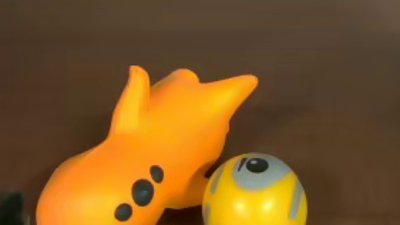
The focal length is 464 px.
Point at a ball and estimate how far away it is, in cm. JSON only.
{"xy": [252, 205], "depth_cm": 24.0}
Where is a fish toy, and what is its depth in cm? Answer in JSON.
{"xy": [145, 170], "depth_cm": 25.2}
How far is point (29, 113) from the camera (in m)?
0.378
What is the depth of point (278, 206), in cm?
24.3
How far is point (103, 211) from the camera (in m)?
0.231
